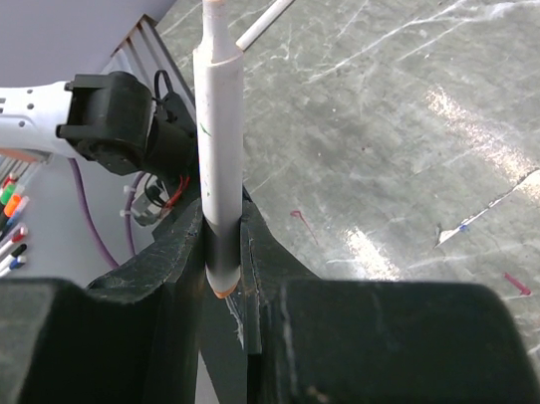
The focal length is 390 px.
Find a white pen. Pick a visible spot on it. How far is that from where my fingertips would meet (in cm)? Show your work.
Where the fingertips would meet: at (223, 211), depth ~ 14.9 cm
White pen: at (218, 125), depth ~ 10.4 cm
Ahead = object depth - fingertip depth = 10.4 - 14.9 = -4.5 cm
Right of the fingertips ~ 0.0 cm
Down from the fingertips ~ -2.8 cm
Distance = sqrt(ahead**2 + right**2 + down**2) = sqrt((-4.5)**2 + 0.0**2 + (-2.8)**2) = 5.3 cm
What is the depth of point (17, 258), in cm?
64.7
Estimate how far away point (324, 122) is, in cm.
37.2
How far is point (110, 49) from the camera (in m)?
0.66
